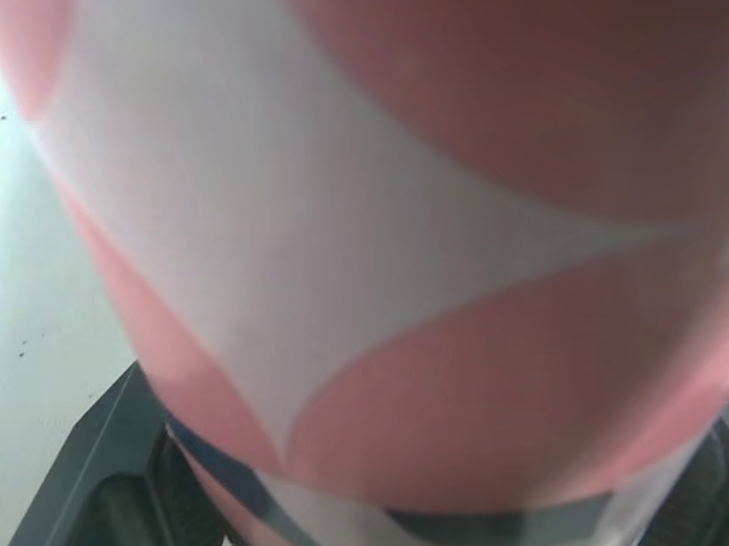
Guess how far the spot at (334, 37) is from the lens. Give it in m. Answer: 0.041 meters or so.
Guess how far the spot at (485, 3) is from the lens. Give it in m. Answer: 0.039 meters or so.
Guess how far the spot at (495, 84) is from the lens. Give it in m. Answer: 0.041 meters or so.
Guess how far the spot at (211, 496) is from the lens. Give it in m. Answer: 0.067 meters or so.
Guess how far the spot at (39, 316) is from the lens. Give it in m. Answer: 0.128 meters or so.
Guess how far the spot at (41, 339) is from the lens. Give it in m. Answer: 0.125 meters or so.
